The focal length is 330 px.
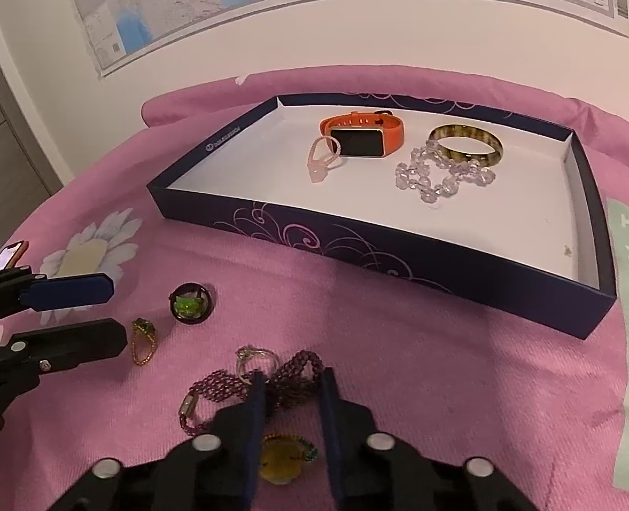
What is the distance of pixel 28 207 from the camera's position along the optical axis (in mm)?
979

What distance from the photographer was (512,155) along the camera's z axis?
221 mm

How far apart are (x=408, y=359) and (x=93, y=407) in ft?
0.52

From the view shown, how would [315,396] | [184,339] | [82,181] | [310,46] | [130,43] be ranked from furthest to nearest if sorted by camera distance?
[130,43]
[82,181]
[310,46]
[184,339]
[315,396]

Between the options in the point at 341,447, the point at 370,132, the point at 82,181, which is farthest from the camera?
the point at 82,181

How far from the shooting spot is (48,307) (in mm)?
143

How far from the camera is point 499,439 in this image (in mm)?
92

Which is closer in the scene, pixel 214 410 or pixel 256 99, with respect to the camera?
pixel 214 410

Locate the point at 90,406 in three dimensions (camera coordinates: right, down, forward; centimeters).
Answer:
(-11.9, 7.6, 13.0)

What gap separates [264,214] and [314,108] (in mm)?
194

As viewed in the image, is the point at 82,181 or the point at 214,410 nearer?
the point at 214,410

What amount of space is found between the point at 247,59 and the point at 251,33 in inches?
1.66

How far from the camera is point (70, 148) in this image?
0.95m

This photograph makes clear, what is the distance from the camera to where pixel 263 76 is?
402 mm

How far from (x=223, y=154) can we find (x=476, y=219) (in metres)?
0.22

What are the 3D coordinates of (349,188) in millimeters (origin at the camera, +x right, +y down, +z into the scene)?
(24, -46, 218)

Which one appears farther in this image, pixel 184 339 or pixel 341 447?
pixel 184 339

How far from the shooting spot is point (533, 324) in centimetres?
12.2

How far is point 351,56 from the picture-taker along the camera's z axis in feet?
1.12

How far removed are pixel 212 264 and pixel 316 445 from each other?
0.406ft

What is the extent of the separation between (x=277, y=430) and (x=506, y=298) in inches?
4.36

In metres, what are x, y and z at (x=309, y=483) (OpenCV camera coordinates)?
(-0.001, 0.079, 0.095)

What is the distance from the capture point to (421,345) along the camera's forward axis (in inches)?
5.05
